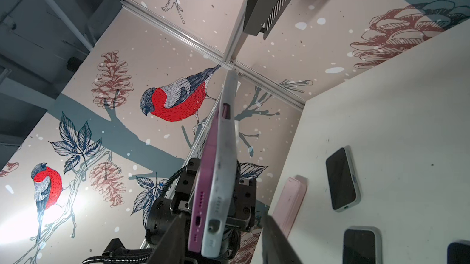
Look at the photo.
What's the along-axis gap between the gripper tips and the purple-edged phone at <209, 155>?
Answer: 0.8 in.
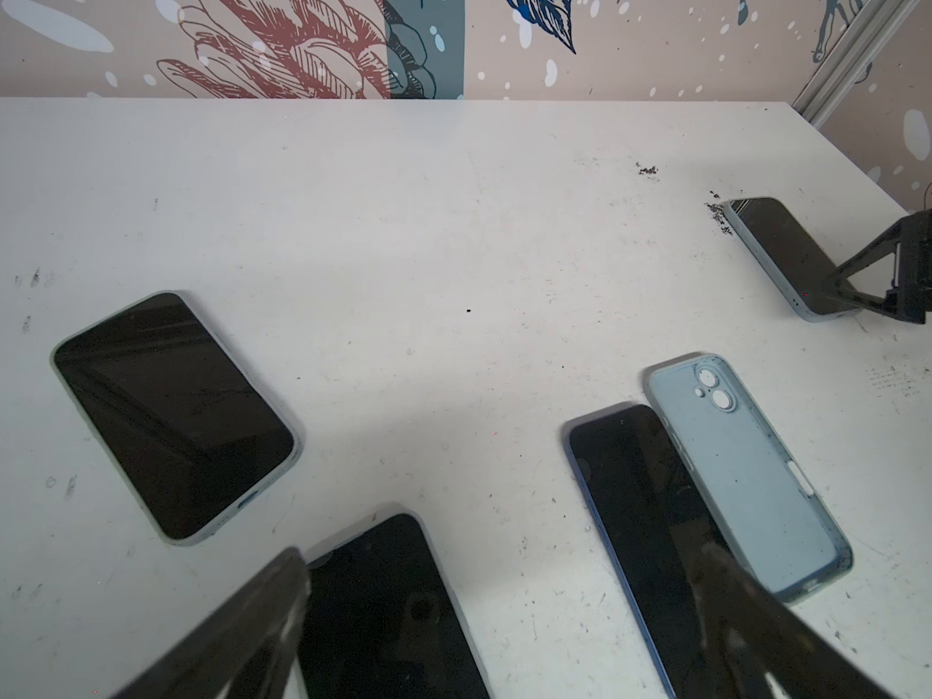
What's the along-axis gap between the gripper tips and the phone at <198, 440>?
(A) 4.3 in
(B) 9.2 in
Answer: A
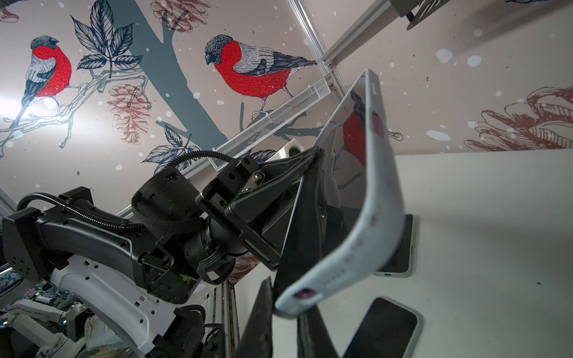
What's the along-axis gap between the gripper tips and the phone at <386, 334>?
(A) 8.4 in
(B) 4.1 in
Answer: B
